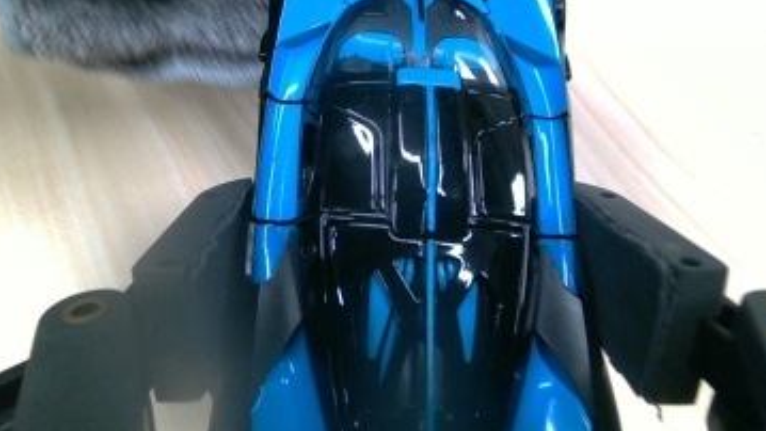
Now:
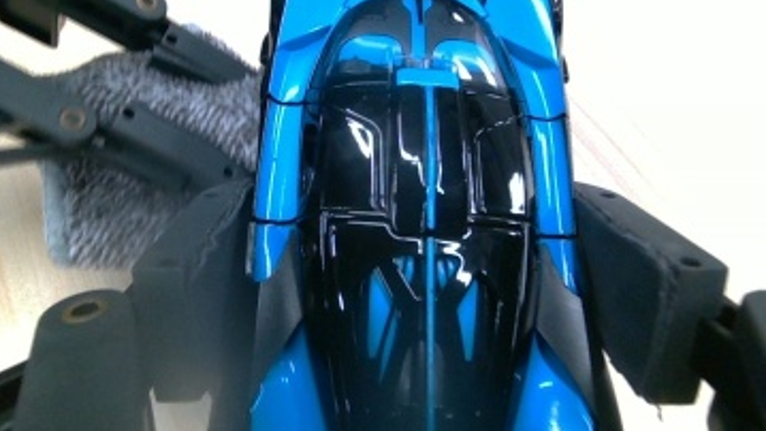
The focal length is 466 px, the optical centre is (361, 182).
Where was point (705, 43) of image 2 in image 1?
[666, 1]
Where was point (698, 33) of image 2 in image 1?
out of view
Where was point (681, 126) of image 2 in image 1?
[637, 80]
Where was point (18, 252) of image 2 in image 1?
out of view
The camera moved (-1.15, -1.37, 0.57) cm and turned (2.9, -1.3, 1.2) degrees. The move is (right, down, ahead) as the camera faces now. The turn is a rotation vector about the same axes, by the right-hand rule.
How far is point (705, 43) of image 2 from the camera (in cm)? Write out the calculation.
Same point in image 1: (666, 1)
Lens distortion: small
Corrected for the turn = (666, 1) rotated by (-2.9, 1.3, -1.2) degrees = (672, 19)
Disparity in x = 672 - 705 = -33 px
Pixels from centre = 672 - 361 = 311 px
Depth = (focal length · move right - pixels from centre · move ahead) / disparity = (466 · (-1.15) - 311 · 0.57) / (-33) = (-535.9 - 177.27) / (-33) = -713.17 / (-33) = 21.6 cm
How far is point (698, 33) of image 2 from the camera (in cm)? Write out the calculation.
Same point in image 1: out of view, so can't triangulate
Depth by eye ≈ 22.0 cm
